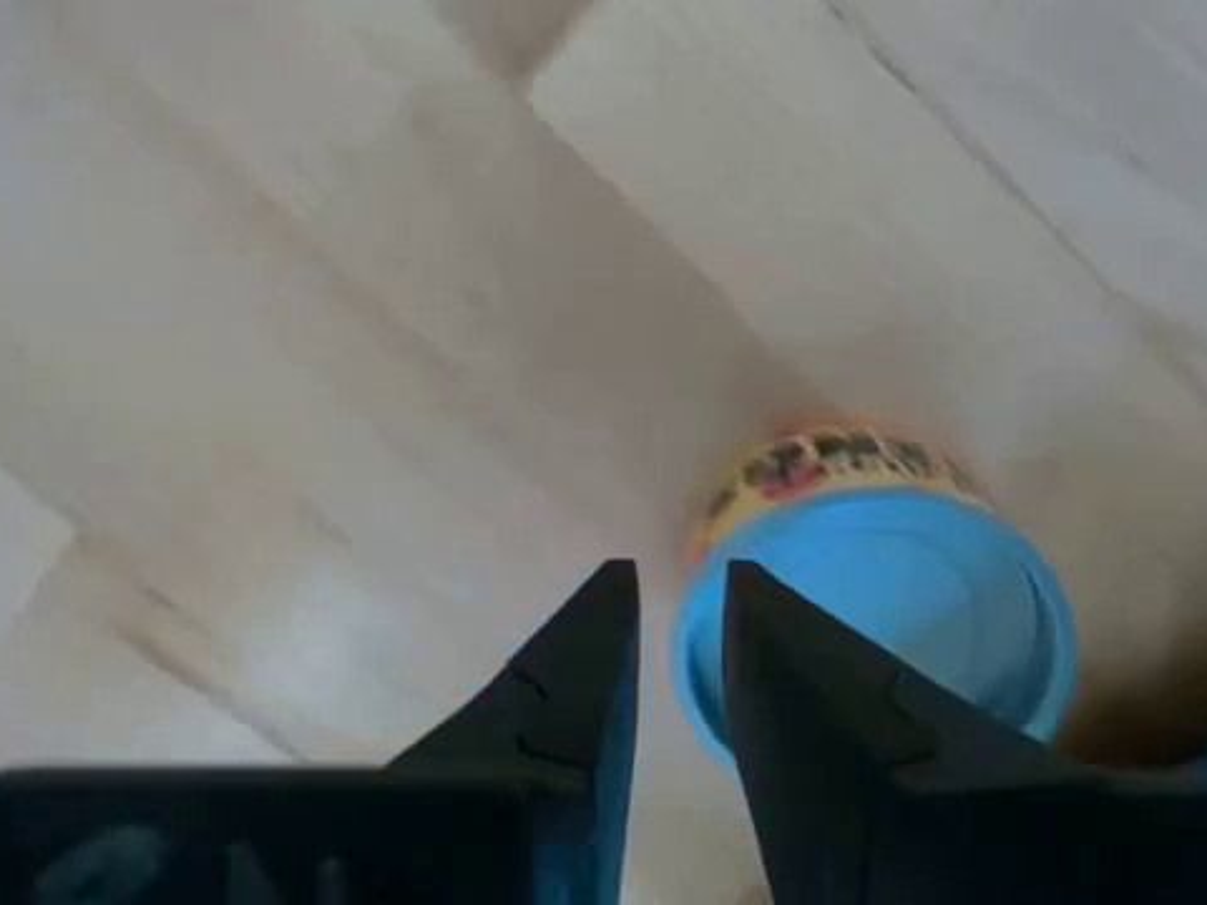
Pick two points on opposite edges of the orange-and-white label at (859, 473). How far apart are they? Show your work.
Physical span ≈ 4.5 cm
Edges: (709, 502), (946, 457)
Span in the image = √((946 − 709)² + (502 − 457)²) = 241 px
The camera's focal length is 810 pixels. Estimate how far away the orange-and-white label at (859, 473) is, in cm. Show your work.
Depth = focal length × physical span / span in the image = 810 × 4.5 / 241 = 15.1 cm
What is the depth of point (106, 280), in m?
0.171
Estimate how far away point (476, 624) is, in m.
0.186
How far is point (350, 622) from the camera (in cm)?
19.1
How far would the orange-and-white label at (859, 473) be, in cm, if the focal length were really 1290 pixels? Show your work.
Depth = focal length × physical span / span in the image = 1290 × 4.5 / 241 = 24.1 cm
